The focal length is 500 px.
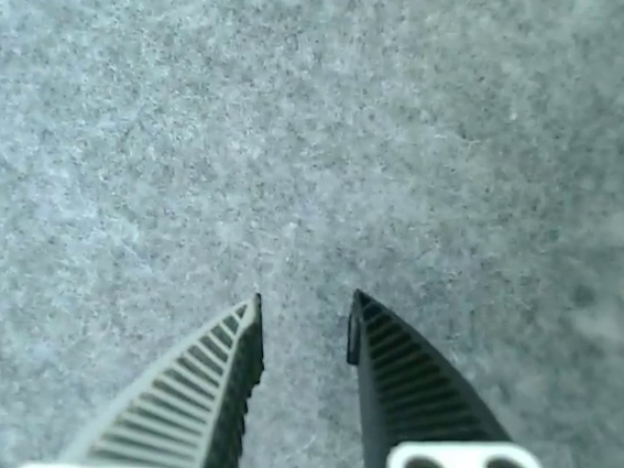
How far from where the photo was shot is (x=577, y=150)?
0.485ft

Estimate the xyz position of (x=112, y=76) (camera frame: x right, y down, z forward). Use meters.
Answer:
(-0.060, -0.048, 0.153)

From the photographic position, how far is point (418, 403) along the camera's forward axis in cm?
9.2

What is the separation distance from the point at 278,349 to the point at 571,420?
0.09m

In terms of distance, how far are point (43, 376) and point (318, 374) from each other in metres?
0.08

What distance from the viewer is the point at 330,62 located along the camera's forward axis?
151mm

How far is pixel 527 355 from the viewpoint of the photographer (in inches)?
5.85

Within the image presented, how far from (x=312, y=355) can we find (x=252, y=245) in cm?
3.8

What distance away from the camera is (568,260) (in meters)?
0.15

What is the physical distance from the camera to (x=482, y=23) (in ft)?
0.49

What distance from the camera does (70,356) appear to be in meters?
0.15

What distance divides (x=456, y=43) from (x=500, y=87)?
19mm

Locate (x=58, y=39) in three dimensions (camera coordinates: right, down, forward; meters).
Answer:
(-0.077, -0.059, 0.153)

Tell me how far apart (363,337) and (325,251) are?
0.132 ft

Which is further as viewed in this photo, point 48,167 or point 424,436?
point 48,167

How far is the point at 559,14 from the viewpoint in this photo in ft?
0.49

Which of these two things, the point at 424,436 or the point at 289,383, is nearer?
the point at 424,436

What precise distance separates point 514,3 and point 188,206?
11.4 cm

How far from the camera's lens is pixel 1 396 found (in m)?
0.15

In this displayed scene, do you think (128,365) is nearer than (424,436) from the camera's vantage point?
No

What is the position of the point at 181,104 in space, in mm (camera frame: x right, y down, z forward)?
(-40, -39, 152)
